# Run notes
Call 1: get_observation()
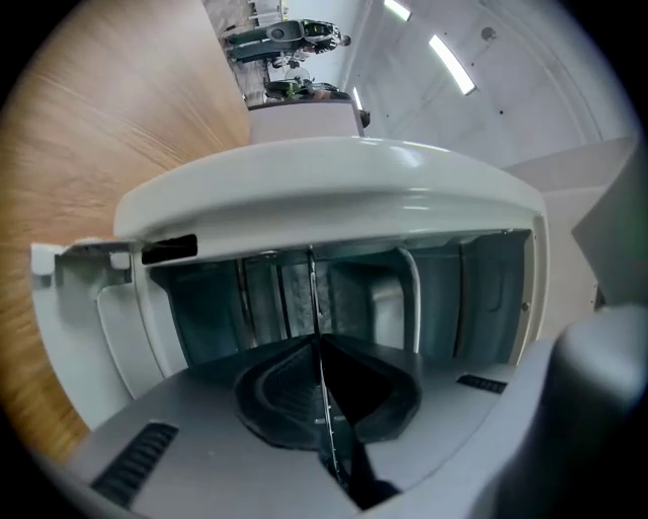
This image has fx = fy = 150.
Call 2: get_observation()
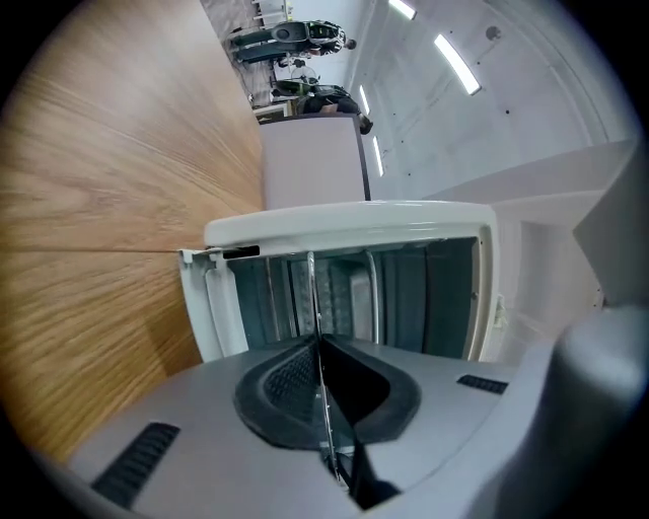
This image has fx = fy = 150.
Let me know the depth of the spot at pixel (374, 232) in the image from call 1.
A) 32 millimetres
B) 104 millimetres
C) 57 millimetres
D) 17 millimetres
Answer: C
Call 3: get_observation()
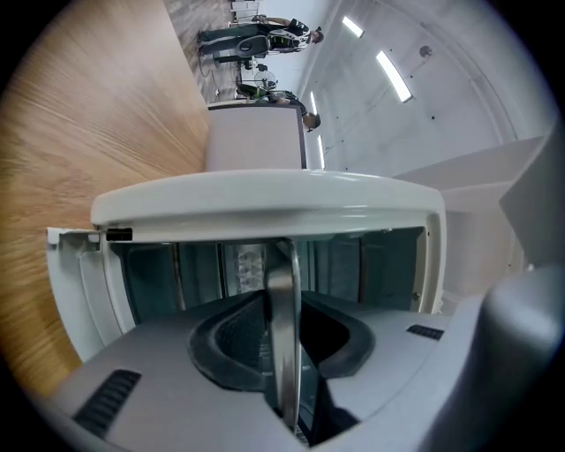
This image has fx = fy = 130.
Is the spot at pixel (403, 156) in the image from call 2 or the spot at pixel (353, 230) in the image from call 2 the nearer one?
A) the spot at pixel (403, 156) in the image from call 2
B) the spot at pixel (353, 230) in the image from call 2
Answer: B
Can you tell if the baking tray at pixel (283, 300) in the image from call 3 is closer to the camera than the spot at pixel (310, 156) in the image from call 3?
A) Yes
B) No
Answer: A
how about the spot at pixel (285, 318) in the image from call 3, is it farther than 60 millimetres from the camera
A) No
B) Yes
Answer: B
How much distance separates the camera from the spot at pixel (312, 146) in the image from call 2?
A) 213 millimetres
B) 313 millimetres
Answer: B
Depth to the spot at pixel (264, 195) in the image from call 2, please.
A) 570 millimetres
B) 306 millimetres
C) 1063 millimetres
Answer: B
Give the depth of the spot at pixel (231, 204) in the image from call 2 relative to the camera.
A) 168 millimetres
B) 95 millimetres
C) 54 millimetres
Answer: A
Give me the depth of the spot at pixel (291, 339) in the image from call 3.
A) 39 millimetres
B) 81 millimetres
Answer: B
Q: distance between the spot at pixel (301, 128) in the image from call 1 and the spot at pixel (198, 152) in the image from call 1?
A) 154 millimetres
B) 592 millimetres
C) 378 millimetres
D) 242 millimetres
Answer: D
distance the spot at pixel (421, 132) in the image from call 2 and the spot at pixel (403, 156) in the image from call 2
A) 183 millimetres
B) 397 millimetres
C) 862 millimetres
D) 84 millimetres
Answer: C
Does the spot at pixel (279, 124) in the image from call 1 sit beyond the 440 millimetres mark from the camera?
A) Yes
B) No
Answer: B
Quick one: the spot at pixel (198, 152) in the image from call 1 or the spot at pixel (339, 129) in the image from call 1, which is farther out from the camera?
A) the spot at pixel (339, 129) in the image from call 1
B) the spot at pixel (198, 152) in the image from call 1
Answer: A
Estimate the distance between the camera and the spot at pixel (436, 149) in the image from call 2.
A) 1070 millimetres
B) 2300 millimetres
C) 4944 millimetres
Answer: B
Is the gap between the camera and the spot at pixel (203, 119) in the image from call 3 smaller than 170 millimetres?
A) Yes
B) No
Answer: B
